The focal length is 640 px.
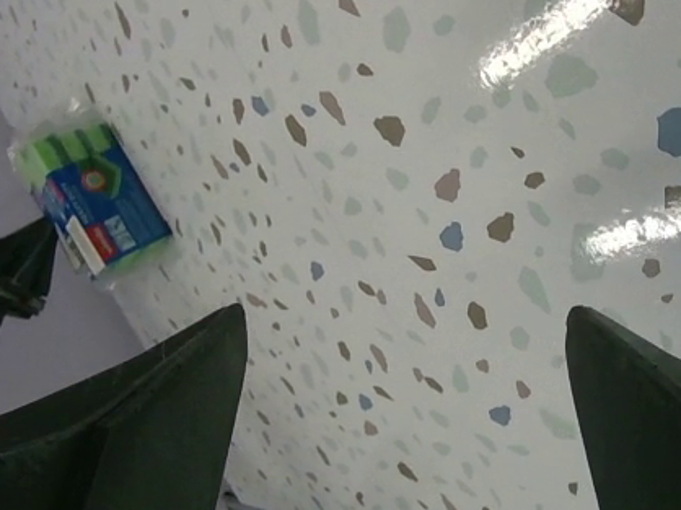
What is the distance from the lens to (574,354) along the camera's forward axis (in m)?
0.135

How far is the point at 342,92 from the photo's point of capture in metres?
0.305

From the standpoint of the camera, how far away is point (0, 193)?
2.945 feet

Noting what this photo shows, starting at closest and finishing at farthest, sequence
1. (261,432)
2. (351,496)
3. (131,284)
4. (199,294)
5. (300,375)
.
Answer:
(300,375)
(351,496)
(199,294)
(261,432)
(131,284)

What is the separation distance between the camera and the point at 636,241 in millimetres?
216

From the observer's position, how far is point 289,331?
1.598ft

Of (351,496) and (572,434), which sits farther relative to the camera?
(351,496)

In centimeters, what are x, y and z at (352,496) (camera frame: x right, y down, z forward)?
(1.1, 20.6, 55.2)

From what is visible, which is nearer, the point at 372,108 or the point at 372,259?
the point at 372,108

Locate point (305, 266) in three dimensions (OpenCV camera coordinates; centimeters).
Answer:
(-2.2, 0.7, 41.8)

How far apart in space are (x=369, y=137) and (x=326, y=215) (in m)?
0.075

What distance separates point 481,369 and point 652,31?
7.55 inches

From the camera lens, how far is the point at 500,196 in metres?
0.257

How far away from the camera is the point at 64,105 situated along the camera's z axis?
0.651 m

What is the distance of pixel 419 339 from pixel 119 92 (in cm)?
32.8

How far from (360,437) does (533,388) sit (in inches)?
8.19

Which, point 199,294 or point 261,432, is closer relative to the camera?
point 199,294

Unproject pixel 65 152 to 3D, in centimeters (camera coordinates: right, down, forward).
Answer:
(-23.1, -8.7, 56.7)

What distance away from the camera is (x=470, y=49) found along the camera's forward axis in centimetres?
23.5

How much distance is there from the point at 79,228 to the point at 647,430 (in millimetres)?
548

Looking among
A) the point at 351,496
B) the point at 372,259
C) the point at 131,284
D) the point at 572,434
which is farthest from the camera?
the point at 131,284

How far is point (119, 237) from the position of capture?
22.65 inches

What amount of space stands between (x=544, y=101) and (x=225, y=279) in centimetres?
36.5
